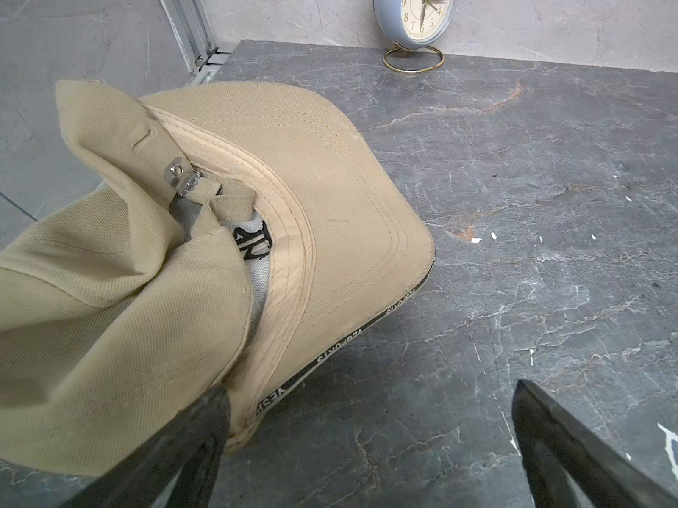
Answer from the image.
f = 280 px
If the clock near (x=412, y=22) were pushed straight toward the tan cap near (x=110, y=309), which way would it move from the camera's view, left or right?
=> left
Would a line sliding down from the top of the photo reach the tan cap near (x=110, y=309) before the clock near (x=412, y=22)?
=> no
Would the clock near (x=412, y=22) survive a crop that discards everything to the right of the gripper?
=> no
Using top-left origin pixel coordinates, which of the clock near (x=412, y=22) or the tan cap near (x=110, y=309) has the maximum vertical coordinate?
=> the tan cap
If the gripper closed right now aiming at the tan cap near (x=110, y=309), on which side of the gripper, from the camera's view, would the tan cap near (x=110, y=309) be left behind, right or left?
=> left
